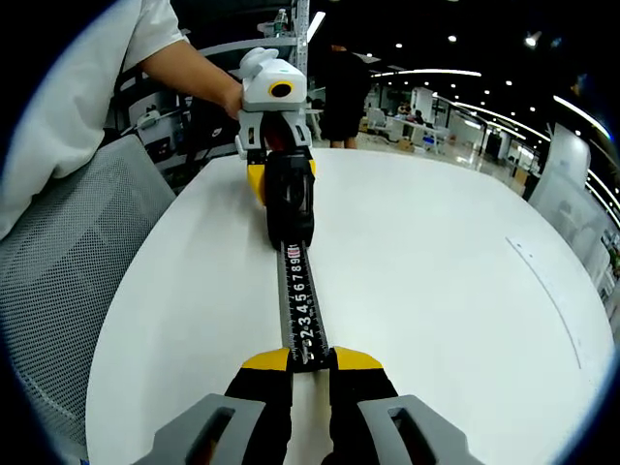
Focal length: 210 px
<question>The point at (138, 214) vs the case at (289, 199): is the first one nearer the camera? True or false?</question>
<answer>False</answer>
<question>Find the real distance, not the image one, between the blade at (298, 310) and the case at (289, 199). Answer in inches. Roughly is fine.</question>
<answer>4 in</answer>
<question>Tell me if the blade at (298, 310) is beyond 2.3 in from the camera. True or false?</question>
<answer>True</answer>
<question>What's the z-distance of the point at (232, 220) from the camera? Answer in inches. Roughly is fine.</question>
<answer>10 in</answer>
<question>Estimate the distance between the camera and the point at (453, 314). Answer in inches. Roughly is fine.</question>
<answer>6 in</answer>
